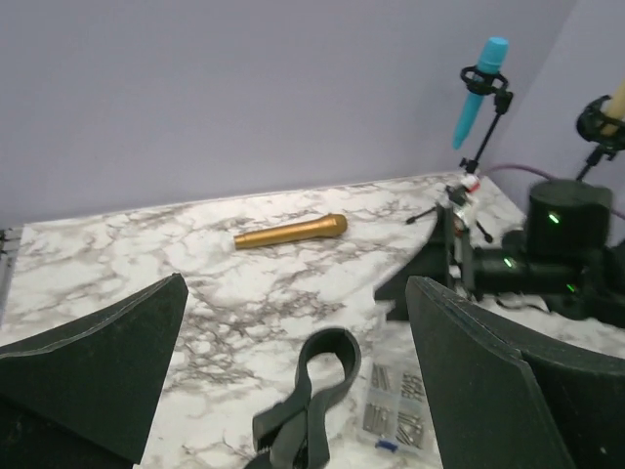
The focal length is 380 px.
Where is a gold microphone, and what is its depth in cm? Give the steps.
Pixel: (330, 225)
Opposite edges: (234, 238), (347, 223)
Span in pixels = √((347 − 234)² + (238 − 223)²) = 114 px
Real span ≈ 23.0 cm
Depth = focal length × real span ÷ span in pixels = 380 × 23.0 ÷ 114 = 76.7 cm
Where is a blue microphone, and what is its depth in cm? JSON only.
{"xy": [495, 49], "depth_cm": 70.3}
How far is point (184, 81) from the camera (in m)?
0.657
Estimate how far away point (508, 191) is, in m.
1.037
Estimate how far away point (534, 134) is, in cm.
94.5
